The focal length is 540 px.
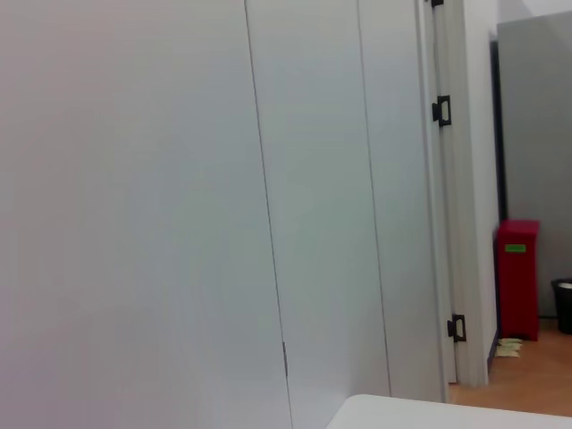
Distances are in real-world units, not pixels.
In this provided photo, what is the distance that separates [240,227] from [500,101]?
9.295 feet

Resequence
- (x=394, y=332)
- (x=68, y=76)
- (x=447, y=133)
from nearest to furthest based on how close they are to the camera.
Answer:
1. (x=68, y=76)
2. (x=394, y=332)
3. (x=447, y=133)

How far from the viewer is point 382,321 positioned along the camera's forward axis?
1006mm

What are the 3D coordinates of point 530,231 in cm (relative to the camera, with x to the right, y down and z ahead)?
(130.2, 7.8, 285.8)

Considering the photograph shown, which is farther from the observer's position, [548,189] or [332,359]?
[548,189]

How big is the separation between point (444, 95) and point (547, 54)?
939 mm

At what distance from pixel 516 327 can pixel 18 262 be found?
3.051 m

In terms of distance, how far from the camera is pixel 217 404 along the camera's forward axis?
1.717ft

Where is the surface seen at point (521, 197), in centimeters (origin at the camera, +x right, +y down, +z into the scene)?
(134.9, -11.1, 307.2)

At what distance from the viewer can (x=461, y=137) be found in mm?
2330

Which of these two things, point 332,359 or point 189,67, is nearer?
point 189,67

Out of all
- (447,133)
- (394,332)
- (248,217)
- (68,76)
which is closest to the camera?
(68,76)

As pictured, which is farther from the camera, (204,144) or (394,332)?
(394,332)

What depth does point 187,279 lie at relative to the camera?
48.4 cm

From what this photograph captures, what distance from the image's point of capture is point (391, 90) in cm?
109.6

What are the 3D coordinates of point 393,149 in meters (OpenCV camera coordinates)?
(0.229, -0.136, 1.101)

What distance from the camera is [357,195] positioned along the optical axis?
2.911ft

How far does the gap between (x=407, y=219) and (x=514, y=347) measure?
204.5 cm

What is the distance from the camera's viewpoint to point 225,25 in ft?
1.792

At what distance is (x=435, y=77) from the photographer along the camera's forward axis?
2.334m

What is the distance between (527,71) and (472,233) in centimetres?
110.7

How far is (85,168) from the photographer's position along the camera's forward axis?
1.262ft

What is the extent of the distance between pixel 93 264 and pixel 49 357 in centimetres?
6.8
